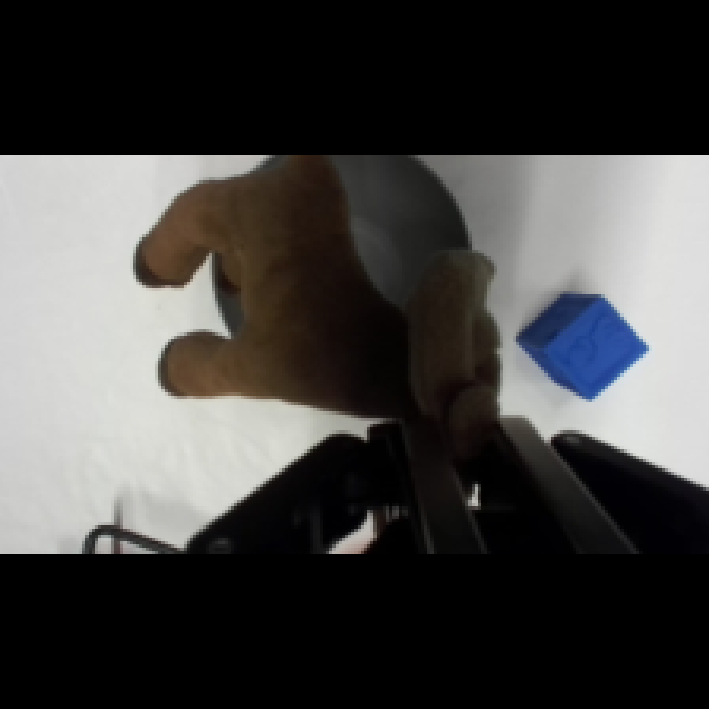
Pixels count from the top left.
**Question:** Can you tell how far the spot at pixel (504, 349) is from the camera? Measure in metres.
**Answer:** approx. 0.330m

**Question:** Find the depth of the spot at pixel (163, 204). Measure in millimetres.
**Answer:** approx. 308mm

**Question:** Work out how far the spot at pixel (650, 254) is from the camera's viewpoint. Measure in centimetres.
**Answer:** approx. 31.7cm

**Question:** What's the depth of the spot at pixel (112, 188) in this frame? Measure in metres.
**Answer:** approx. 0.306m

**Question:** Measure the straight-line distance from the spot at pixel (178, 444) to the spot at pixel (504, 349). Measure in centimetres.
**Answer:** approx. 30.0cm

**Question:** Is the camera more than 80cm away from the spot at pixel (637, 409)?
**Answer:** no

